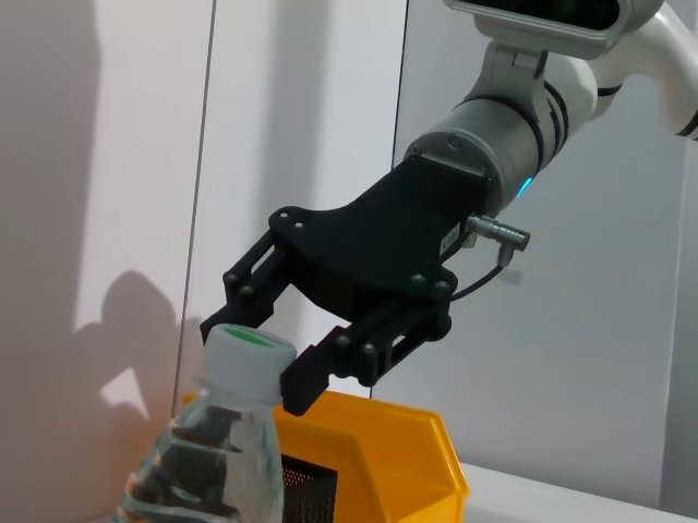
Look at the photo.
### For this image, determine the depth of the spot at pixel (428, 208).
Depth: 330 mm.

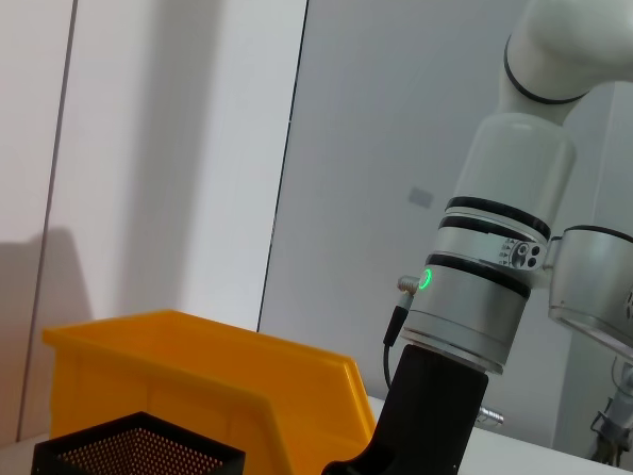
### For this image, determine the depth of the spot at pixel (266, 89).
Depth: 808 mm.

